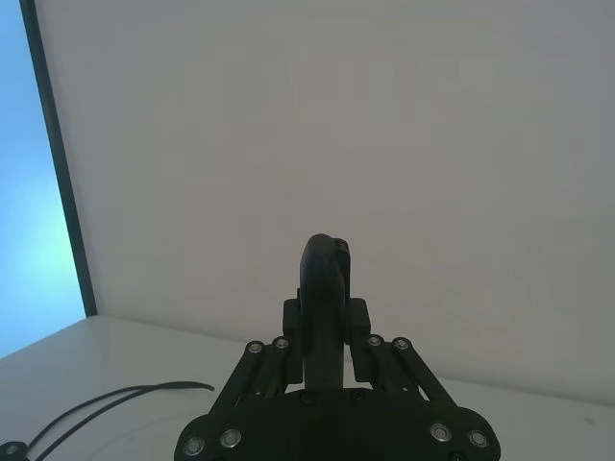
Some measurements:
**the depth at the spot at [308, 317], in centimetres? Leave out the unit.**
15.3

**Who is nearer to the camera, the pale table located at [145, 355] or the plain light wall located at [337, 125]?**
plain light wall

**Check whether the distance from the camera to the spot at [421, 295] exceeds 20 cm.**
Yes

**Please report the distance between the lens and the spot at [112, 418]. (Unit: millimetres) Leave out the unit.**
478

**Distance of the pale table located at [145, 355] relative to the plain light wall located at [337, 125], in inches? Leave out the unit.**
18.7

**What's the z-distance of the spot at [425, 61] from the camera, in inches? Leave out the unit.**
17.2

